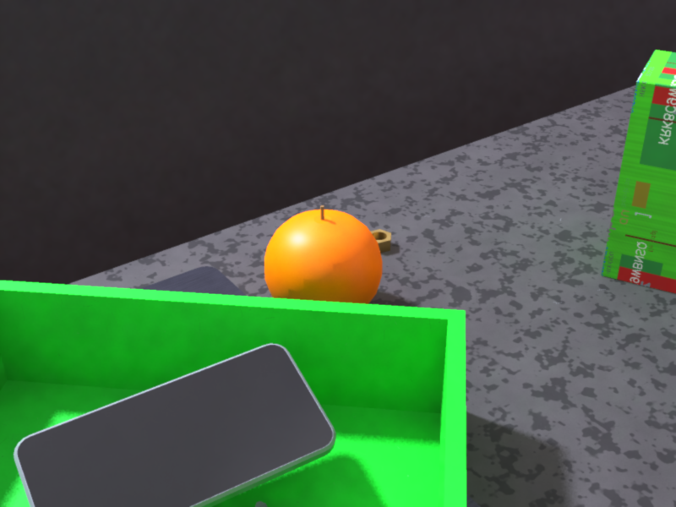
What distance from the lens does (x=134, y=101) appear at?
94.2 centimetres

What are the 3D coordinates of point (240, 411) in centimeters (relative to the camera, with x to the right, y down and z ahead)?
(-5.2, 8.5, 46.8)

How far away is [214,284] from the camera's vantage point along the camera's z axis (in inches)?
26.30

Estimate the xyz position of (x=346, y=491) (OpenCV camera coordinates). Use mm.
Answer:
(4, 132, 488)

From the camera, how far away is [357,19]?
1075mm

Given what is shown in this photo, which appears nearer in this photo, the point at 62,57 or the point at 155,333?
the point at 155,333

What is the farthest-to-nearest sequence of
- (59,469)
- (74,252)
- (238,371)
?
(74,252) > (238,371) > (59,469)

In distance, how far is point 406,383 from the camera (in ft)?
1.743

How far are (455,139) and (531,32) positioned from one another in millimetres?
191

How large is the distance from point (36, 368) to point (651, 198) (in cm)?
43.7

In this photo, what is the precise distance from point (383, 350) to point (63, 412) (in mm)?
202

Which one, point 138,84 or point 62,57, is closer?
point 62,57

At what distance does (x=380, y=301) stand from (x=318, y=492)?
0.193 meters

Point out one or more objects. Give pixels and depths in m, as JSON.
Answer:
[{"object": "phone", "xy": [182, 439], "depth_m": 0.455}]

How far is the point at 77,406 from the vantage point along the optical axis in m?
0.548

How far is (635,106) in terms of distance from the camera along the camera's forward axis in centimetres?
60.0

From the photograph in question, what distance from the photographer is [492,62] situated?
49.38 inches

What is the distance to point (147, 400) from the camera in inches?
18.42
